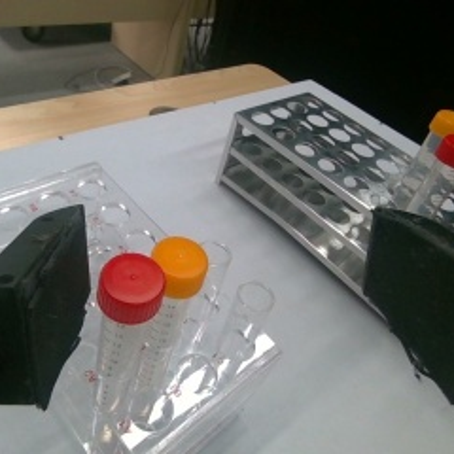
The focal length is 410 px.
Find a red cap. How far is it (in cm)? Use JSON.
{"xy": [131, 288], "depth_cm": 12.4}
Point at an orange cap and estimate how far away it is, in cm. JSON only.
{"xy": [178, 265], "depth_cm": 14.2}
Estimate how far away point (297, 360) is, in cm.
26.5
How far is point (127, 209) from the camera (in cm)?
23.2
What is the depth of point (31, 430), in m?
0.206
